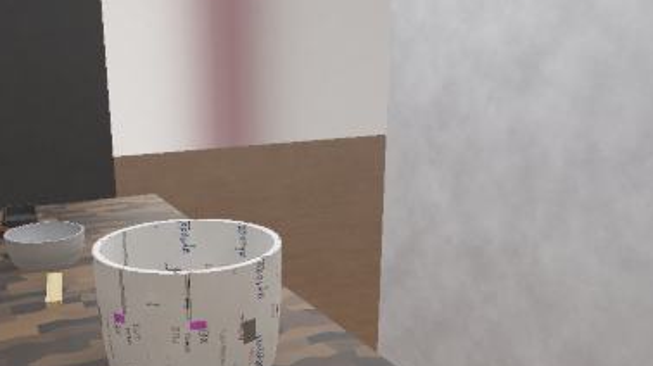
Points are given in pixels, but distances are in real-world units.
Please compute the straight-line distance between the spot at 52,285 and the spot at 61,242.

approx. 53 mm

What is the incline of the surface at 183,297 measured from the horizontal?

approx. 89 deg

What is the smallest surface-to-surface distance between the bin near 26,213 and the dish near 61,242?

approx. 82 mm

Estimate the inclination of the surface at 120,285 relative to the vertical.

approx. 0 deg

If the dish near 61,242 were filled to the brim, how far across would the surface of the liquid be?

approx. 64 mm

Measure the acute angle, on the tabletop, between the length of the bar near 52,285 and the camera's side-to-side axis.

approx. 69 deg

